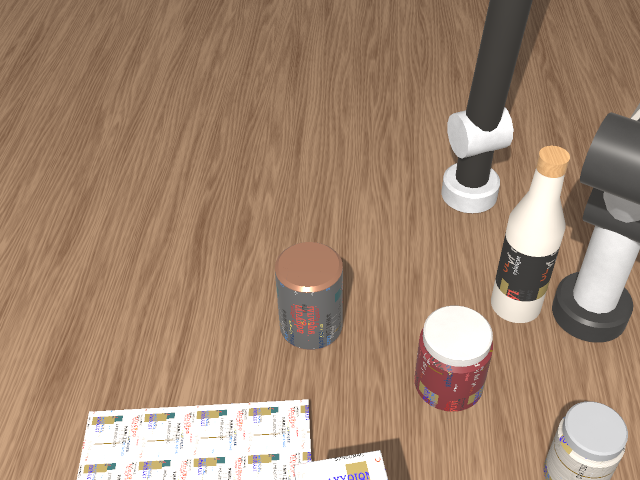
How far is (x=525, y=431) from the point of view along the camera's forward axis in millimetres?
803

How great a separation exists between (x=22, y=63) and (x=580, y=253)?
38.05 inches

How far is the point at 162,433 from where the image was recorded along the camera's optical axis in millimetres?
786

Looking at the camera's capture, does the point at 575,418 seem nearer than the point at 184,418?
Yes

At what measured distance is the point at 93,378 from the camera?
0.859 meters

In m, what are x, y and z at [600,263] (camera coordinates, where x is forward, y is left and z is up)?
(0.818, -0.301, -0.025)

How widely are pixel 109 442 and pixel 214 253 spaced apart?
294 mm

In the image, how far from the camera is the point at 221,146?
1.146m

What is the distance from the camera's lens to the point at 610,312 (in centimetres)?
86.8

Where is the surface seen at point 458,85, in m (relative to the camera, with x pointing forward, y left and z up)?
(1.247, -0.226, 0.252)

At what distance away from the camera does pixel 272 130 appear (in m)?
1.171

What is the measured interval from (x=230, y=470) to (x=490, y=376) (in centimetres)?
30.5

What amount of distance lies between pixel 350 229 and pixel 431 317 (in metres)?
0.259

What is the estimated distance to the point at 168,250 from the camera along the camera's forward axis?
0.997 m

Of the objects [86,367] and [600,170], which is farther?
[86,367]

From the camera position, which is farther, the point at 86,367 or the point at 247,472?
the point at 86,367

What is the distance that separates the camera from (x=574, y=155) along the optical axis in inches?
43.98
